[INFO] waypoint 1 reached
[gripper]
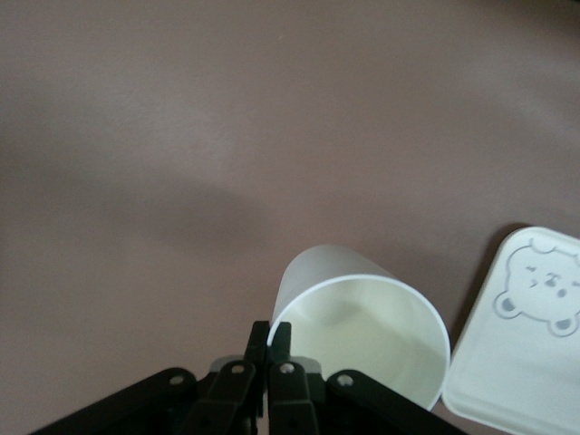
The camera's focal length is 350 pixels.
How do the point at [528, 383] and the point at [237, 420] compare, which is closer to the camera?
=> the point at [237, 420]
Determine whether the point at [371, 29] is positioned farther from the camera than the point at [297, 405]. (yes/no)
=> yes
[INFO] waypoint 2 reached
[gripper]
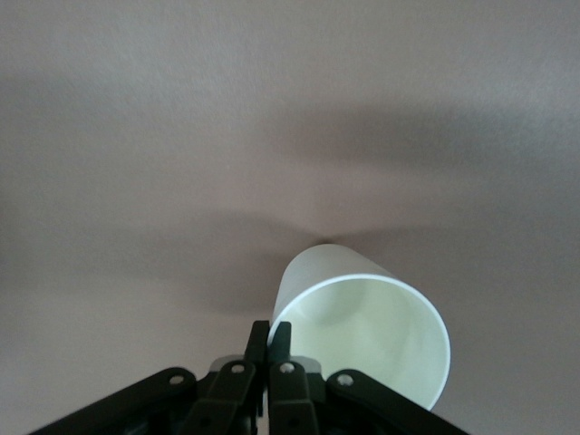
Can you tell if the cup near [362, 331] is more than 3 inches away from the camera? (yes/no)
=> yes
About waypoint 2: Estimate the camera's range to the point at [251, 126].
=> 8.3 inches
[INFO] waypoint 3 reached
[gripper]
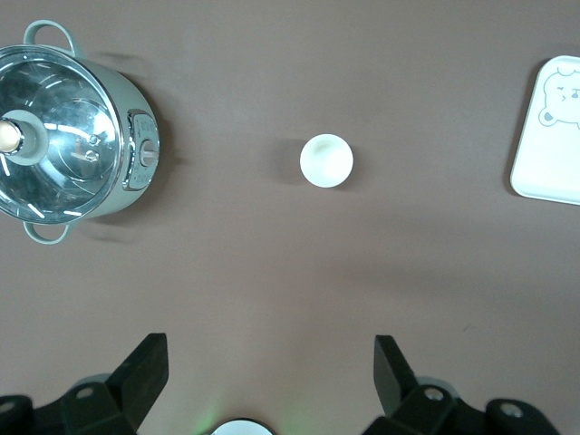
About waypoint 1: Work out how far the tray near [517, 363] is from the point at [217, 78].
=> 17.4 inches
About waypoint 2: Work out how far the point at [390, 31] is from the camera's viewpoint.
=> 7.6 inches
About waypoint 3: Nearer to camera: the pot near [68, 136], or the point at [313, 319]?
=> the pot near [68, 136]
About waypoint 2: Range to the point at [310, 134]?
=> 8.3 inches
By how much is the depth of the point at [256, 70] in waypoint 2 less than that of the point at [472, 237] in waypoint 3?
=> 15.9 inches
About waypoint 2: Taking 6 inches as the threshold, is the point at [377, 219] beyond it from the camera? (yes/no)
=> yes
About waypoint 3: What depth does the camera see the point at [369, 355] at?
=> 25.8 inches
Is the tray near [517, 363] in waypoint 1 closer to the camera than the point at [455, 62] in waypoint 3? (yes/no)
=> yes
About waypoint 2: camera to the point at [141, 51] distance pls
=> 7.9 inches
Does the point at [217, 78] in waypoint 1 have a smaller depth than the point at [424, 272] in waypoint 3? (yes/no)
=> yes
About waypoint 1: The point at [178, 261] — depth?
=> 15.3 inches
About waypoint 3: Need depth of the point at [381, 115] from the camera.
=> 22.8 inches
